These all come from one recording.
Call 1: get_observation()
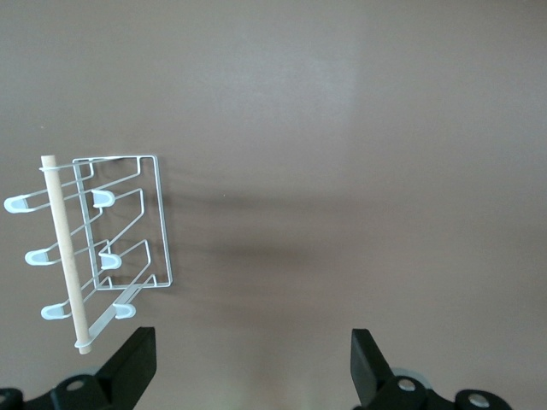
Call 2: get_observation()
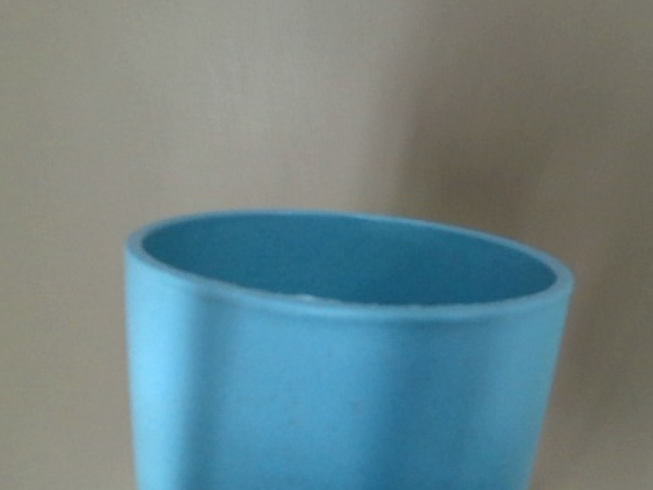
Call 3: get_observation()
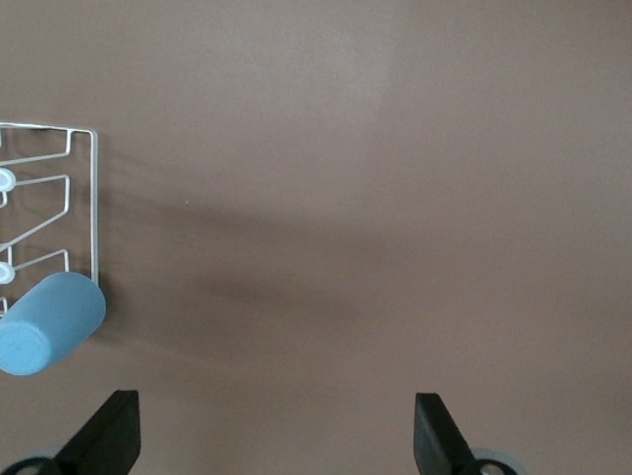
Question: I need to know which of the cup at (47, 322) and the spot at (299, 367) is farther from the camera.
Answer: the spot at (299, 367)

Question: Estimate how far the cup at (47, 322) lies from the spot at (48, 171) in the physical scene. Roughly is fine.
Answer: 19cm

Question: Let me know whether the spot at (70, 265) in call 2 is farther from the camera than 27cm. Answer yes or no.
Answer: yes

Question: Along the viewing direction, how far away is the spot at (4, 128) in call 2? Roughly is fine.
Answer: 39cm

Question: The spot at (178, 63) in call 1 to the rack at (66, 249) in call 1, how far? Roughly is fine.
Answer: 30cm

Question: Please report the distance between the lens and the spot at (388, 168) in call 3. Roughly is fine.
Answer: 53cm

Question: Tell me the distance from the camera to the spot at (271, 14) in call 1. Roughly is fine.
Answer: 48cm

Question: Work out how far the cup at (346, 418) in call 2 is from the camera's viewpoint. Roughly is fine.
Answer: 10cm

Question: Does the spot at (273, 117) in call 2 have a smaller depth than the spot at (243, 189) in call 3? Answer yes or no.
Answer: yes

